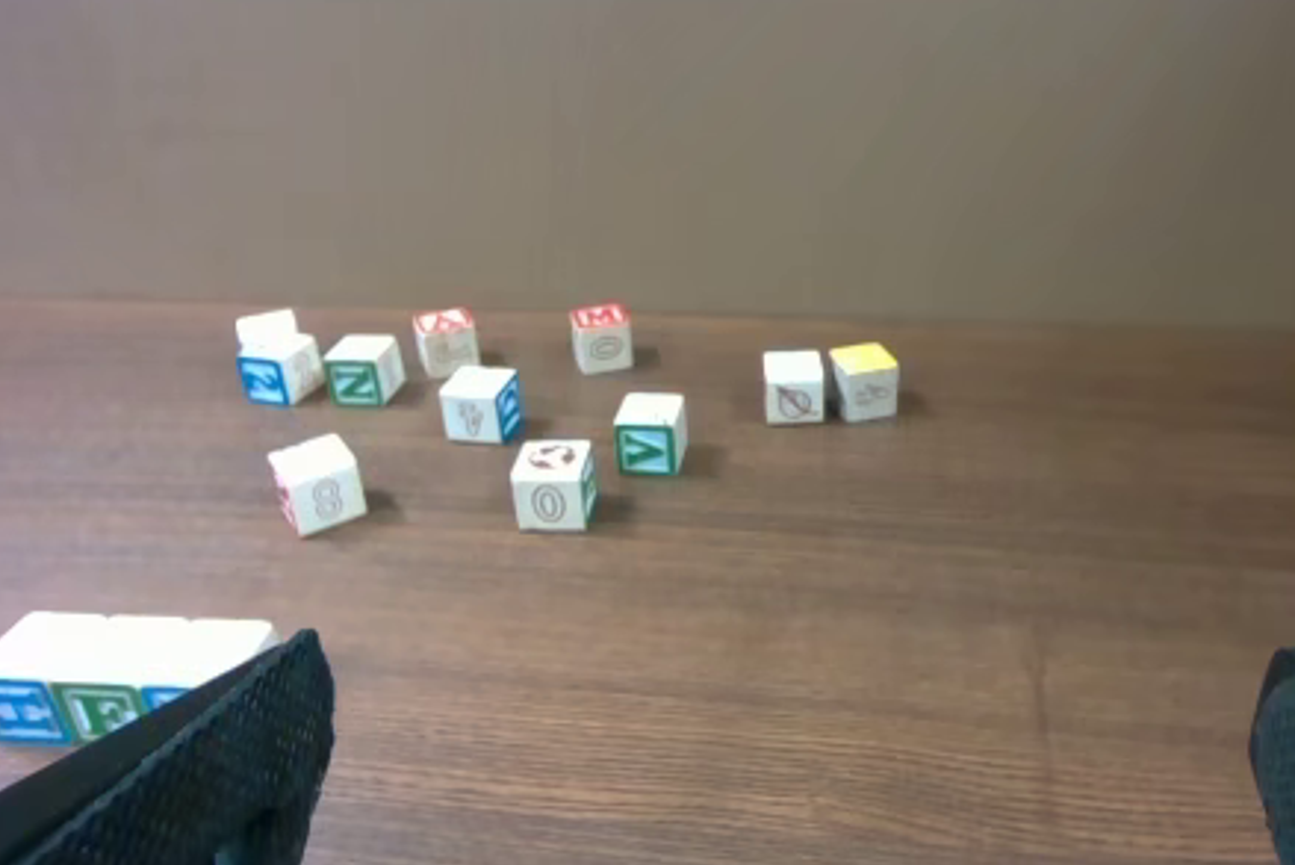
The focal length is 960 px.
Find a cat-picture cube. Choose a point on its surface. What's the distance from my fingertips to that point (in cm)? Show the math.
Where the fingertips would meet: at (791, 694), depth ~ 9.5 cm
Cat-picture cube: at (479, 394), depth ~ 48.4 cm
Forward = object depth - fingertip depth = 48.4 - 9.5 = 38.9 cm
Right of the fingertips ~ -15.9 cm
Down from the fingertips ~ -0.9 cm
Distance = sqrt(forward**2 + right**2 + down**2) = sqrt(38.9**2 + (-15.9)**2 + (-0.9)**2) = 42.0 cm
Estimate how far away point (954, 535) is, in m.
0.422
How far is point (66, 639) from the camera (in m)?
0.321
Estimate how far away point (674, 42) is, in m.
0.567
